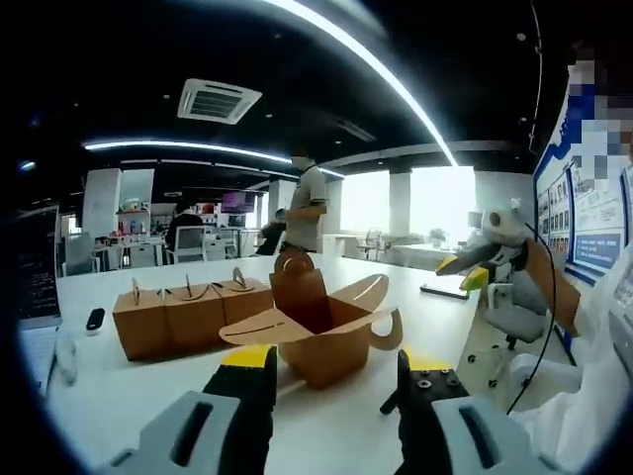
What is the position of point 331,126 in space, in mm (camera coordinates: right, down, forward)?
(12, -2292, 3228)

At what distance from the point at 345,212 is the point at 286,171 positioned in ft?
6.312

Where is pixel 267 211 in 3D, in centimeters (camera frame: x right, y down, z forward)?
(-173.2, -118.1, 542.9)

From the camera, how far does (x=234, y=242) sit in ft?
12.789

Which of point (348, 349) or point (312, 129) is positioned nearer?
point (348, 349)

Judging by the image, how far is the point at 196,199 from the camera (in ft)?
16.136

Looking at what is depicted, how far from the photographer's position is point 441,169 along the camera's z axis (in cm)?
405.6

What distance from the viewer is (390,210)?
4.781 metres

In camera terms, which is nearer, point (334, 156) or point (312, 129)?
point (312, 129)

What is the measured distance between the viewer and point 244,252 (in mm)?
4191

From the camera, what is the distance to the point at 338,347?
227 mm

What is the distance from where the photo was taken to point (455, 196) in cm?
394.4

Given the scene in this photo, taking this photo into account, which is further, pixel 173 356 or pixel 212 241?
pixel 212 241

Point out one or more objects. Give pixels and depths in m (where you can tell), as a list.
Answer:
- dark remote (96, 318)
- open brown paper box (321, 335): 0.209 m
- office chair (514, 317)
- white table (435, 327): 0.386 m

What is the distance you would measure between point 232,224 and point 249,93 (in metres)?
2.301

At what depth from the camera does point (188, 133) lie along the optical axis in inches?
100.98

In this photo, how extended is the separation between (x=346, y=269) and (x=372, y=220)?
4251 mm

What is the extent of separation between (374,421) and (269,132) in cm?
413.2
